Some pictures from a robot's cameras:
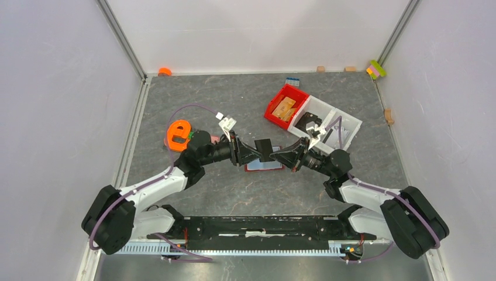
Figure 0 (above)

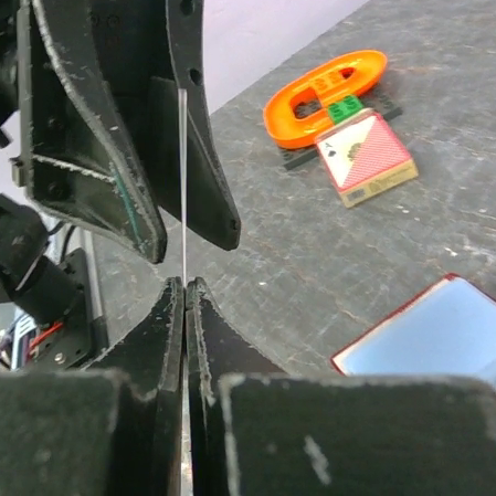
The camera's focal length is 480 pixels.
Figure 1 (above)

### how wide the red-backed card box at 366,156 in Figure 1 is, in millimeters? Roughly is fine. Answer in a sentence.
It's about 65 millimetres across.

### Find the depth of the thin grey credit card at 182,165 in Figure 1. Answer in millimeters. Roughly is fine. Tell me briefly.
203 millimetres from the camera.

